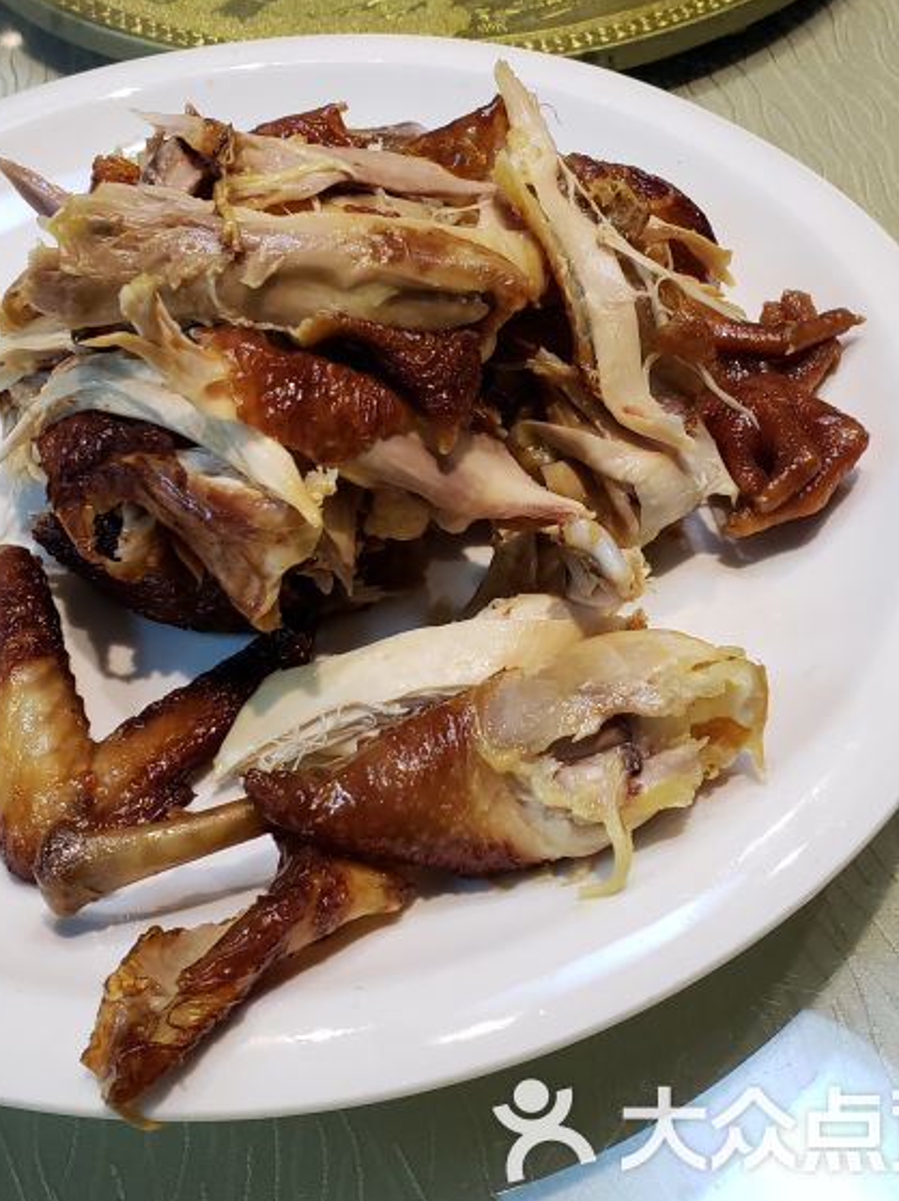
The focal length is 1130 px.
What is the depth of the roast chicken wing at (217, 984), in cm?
20.8
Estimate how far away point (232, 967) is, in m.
0.193
